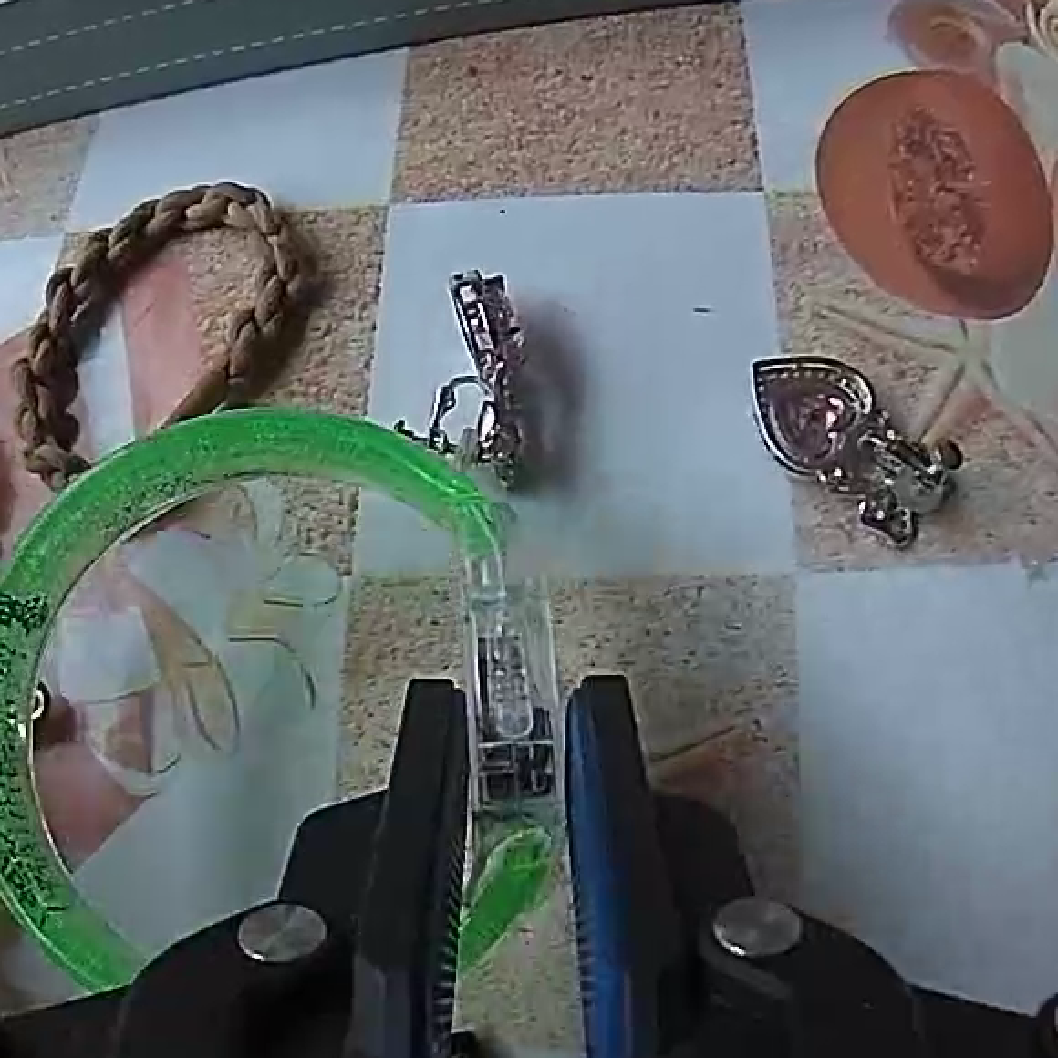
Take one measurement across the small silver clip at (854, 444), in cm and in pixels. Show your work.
Physical span ≈ 3.4 cm
Edge pixels: (754, 367), (937, 509)
Apparent span = √((937 - 754)² + (509 - 367)²) = 232 px
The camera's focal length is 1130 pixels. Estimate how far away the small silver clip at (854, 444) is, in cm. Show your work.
Distance = focal length · physical span / apparent span = 1130 · 3.4 / 232 = 16.6 cm
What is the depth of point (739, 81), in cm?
19.3
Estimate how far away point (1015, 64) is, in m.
0.188
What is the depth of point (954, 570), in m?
0.151
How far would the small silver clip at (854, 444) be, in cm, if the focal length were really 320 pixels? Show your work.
Distance = focal length · physical span / apparent span = 320 · 3.4 / 232 = 4.7 cm
